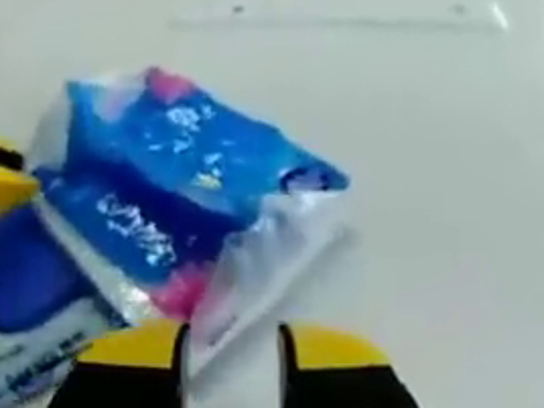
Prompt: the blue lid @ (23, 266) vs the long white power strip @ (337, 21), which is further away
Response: long white power strip

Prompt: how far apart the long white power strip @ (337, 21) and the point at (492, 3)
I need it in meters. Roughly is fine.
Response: 0.15

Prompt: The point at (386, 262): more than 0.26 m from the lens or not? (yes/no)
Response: No

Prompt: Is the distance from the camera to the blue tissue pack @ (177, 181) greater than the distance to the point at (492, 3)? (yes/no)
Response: No

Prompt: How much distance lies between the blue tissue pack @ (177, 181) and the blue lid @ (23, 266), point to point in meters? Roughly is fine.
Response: 0.09

